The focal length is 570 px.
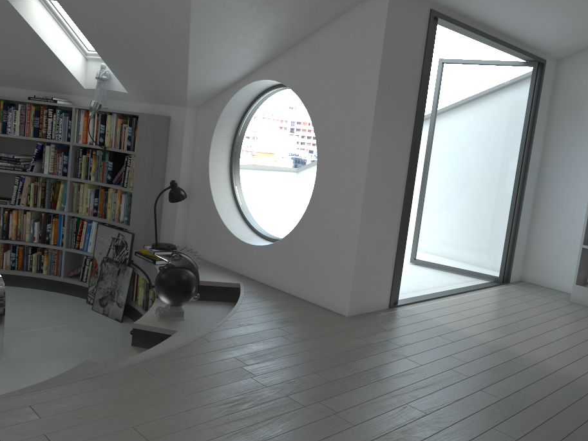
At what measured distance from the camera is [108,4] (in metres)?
4.50

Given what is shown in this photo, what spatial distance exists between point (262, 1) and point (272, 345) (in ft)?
7.67

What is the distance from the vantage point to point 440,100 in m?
37.9

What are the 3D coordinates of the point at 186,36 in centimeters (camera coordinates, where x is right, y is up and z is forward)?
(-81, 139, 430)

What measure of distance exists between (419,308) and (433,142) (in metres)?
23.6

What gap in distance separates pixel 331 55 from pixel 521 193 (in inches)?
113

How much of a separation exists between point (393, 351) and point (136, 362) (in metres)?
1.62

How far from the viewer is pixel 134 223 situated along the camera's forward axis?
19.0 feet

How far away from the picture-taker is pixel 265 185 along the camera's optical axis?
79.3 feet

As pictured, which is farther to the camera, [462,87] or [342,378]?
[462,87]

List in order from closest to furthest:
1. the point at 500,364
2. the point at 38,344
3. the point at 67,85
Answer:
the point at 500,364, the point at 38,344, the point at 67,85

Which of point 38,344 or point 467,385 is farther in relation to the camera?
point 38,344

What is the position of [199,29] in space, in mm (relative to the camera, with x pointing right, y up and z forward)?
(-699, 1409, 4199)

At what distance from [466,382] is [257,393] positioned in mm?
1282

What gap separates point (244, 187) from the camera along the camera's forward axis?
78.4ft

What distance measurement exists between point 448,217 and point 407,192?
23.6m

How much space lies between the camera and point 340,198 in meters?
4.38

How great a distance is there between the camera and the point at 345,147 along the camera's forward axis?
4334 millimetres

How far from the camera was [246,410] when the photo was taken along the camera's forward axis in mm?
2723

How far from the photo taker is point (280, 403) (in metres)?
2.83

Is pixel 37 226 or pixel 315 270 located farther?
pixel 37 226

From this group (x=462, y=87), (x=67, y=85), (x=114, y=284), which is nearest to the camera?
(x=114, y=284)

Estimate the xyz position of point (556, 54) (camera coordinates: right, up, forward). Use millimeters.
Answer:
(2751, 1743, 5903)
